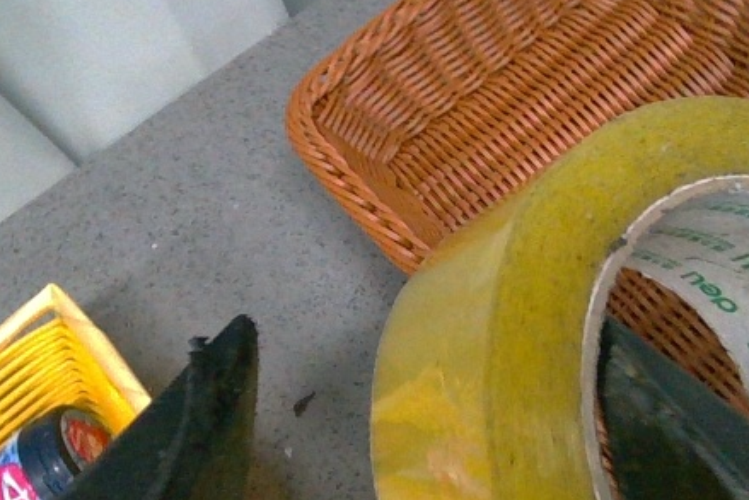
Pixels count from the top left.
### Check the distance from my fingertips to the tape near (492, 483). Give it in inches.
1.0

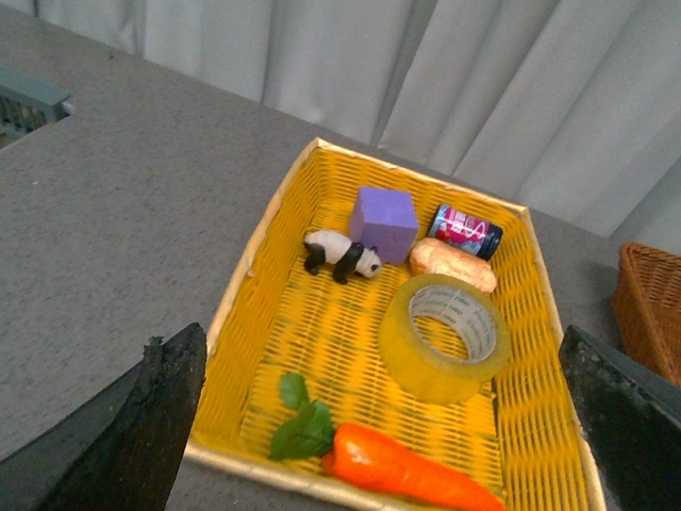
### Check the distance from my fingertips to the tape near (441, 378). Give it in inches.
10.3

